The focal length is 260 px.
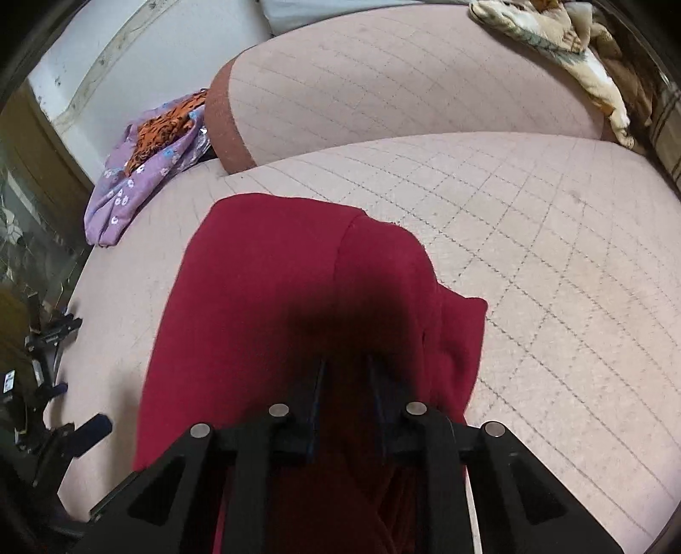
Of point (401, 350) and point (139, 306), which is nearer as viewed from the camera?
point (401, 350)

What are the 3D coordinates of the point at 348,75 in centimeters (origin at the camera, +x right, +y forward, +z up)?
(0.5, 27.2, 29.6)

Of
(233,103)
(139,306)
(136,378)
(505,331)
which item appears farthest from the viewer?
(233,103)

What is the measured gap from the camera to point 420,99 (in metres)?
0.281

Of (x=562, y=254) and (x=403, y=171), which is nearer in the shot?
(x=562, y=254)

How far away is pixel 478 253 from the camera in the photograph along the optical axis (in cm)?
17.4

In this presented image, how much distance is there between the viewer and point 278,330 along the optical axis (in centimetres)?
12.1

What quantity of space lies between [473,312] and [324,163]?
0.265 m

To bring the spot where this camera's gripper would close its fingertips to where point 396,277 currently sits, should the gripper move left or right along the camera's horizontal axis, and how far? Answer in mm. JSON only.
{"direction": "right", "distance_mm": 20}

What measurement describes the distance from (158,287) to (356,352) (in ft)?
0.939

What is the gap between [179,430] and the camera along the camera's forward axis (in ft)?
0.341

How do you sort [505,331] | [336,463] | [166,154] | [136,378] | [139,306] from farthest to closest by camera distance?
[166,154] → [139,306] → [136,378] → [505,331] → [336,463]

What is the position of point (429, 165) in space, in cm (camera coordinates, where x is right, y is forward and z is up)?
(8.9, 24.4, 13.0)

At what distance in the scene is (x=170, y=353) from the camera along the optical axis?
12.5 cm

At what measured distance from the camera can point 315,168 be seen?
307 mm

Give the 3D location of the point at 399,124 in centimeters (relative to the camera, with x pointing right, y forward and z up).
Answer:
(7.8, 31.5, 23.6)

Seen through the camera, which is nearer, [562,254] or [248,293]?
[248,293]

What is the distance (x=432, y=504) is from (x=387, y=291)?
8.0 centimetres

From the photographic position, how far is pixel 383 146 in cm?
29.8

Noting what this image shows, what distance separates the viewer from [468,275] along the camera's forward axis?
0.549ft

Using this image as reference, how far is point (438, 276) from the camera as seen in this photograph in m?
0.174

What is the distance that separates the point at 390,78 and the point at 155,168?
459 mm

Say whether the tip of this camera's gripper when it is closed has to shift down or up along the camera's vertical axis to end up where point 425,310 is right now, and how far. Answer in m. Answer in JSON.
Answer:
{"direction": "up", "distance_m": 0.028}

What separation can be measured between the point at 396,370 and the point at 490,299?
97 millimetres

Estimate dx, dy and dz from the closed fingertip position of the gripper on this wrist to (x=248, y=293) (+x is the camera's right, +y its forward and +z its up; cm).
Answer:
(-5.1, 0.0, 3.5)

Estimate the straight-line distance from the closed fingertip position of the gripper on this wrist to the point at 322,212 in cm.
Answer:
8.1

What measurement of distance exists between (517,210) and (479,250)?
0.206 ft
